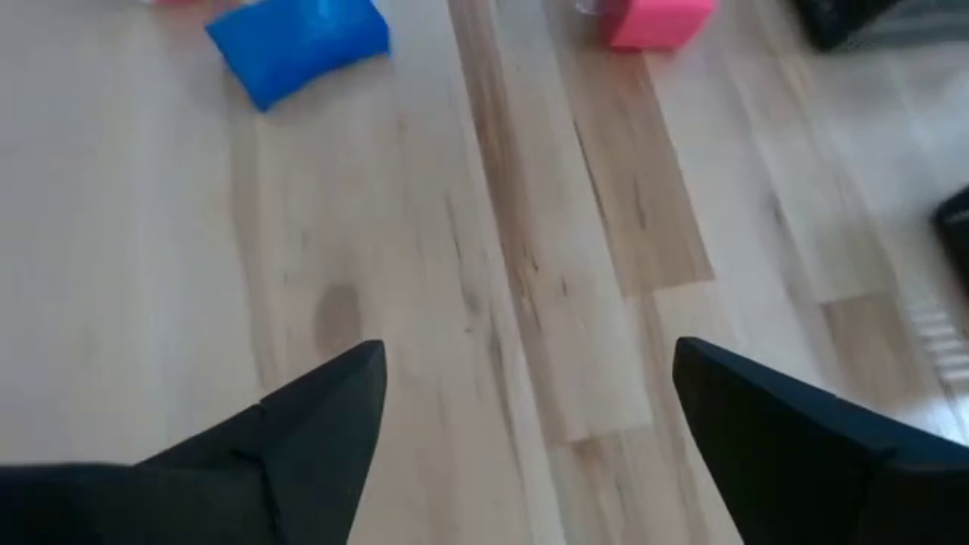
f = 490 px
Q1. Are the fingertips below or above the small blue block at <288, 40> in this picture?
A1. In the picture, the fingertips are below the small blue block at <288, 40>.

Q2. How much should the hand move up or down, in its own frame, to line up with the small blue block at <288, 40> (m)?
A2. Move the gripper 0.075 m up.

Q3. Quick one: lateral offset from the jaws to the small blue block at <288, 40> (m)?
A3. Should be 0.091 m left.

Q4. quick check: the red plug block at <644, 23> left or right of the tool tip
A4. Right, I think.

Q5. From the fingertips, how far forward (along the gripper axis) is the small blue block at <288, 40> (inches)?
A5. Around 4.5 in to go.

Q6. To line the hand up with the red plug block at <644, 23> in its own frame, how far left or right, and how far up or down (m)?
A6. Go 0.055 m right and 0.084 m up.

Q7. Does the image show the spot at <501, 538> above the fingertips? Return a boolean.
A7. False.

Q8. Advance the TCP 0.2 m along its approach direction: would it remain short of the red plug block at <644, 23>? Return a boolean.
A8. false

